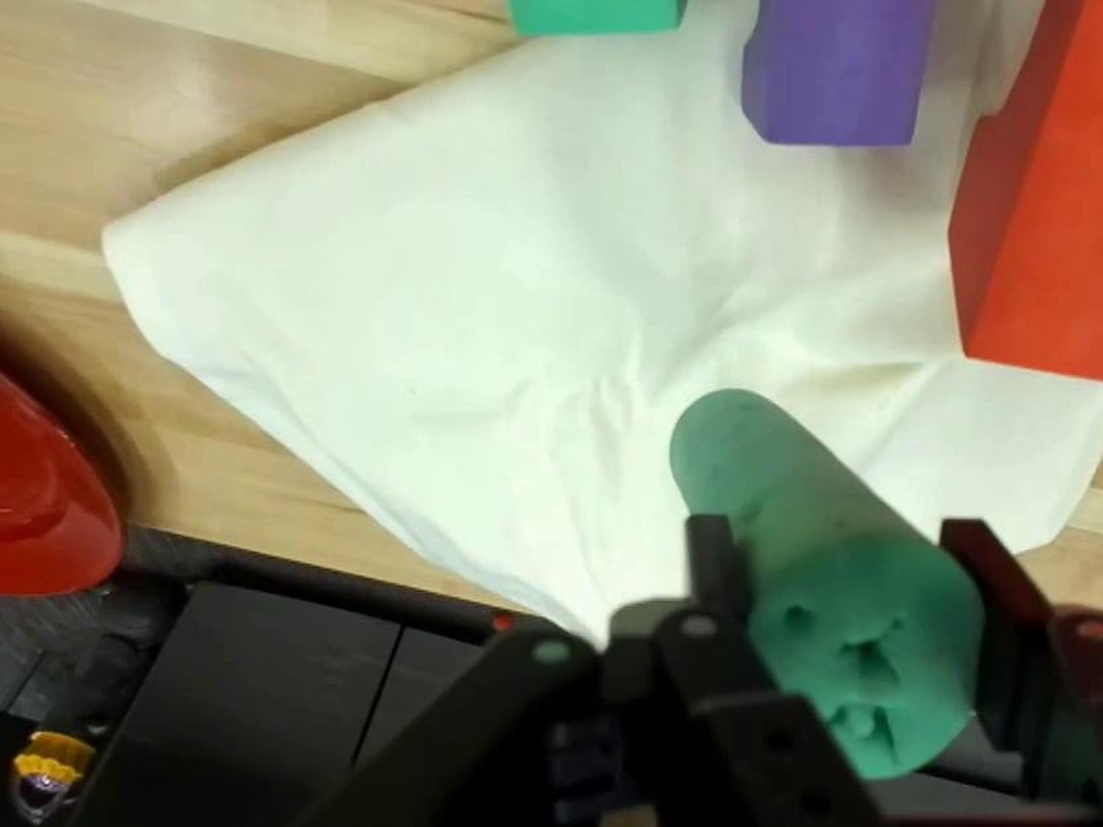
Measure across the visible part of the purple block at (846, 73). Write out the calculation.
Real span: about 4.3 cm
Endpoints: (744, 73), (924, 73)
Span in pixels = 924 - 744 = 180 px
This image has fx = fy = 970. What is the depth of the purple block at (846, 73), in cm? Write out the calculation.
Depth = focal length * real span / span in pixels = 970 * 4.3 / 180 = 23.2 cm
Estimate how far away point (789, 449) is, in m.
0.199
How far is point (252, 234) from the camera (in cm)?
33.0
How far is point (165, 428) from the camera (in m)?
0.457
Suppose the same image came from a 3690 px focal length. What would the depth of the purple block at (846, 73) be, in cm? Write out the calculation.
Depth = focal length * real span / span in pixels = 3690 * 4.3 / 180 = 88.2 cm
